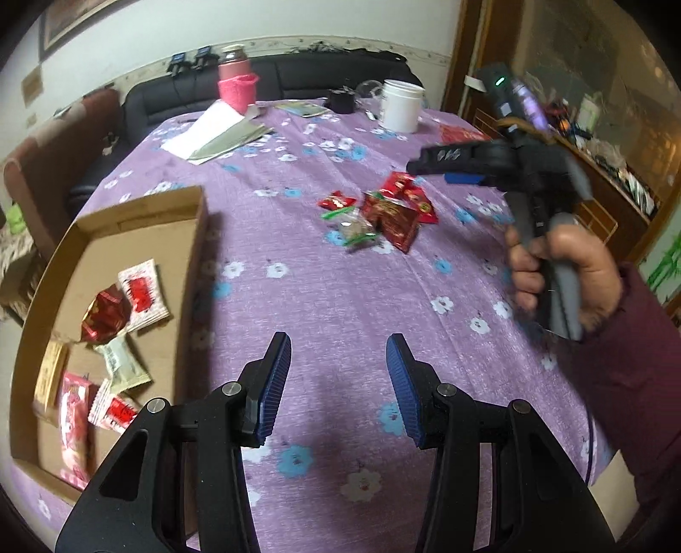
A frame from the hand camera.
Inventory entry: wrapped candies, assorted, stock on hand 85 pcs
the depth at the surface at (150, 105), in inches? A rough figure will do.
approximately 38 in
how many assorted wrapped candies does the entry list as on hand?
The entry lists 85 pcs on hand.
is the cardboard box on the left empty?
No, it has wrapped items in it.
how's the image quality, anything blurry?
Slightly soft, with blur on the handheld device at right.
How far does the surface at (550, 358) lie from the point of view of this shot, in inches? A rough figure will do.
approximately 7 in
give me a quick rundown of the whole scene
A table with a purple flowered cloth has a pile of wrapped sweets in the middle and a cardboard box with more wrapped items on the left. Black gripper jaws are at the bottom, and a hand on the right holds a dark device. A pink container, some papers and a white tub sit at the far end, with a black sofa behind.
